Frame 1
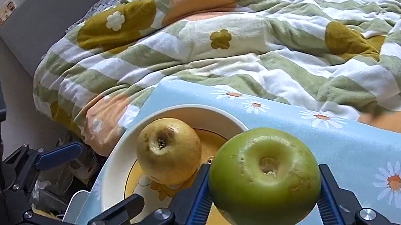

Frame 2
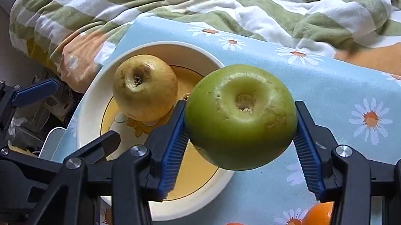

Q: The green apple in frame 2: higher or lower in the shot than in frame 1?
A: Higher
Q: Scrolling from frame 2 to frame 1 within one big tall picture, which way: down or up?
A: Up
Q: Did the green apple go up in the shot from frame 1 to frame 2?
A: Yes
